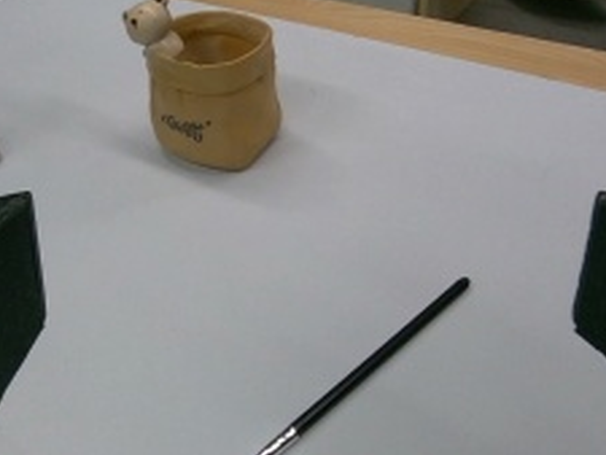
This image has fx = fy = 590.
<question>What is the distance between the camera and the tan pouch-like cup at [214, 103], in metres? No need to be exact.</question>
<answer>About 0.34 metres.</answer>
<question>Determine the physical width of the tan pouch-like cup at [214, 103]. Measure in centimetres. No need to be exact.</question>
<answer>About 7 centimetres.</answer>
